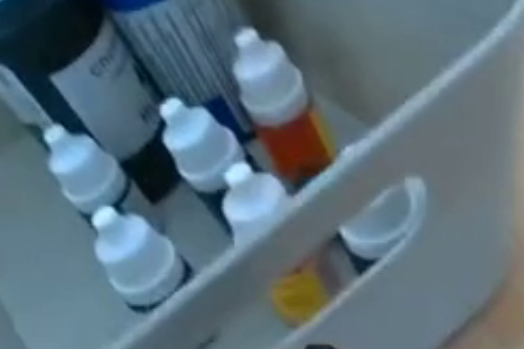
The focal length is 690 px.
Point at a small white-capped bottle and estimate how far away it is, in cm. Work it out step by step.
Pixel: (86, 167)
Edge pixels: (71, 200), (118, 162)
Span in the image = √((118 − 71)² + (200 − 162)²) = 60 px
Actual span ≈ 1.6 cm
Depth = focal length × actual span / span in the image = 690 × 1.6 / 60 = 18.4 cm
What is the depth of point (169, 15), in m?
0.178
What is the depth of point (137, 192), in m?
0.210
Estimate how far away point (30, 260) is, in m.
0.232
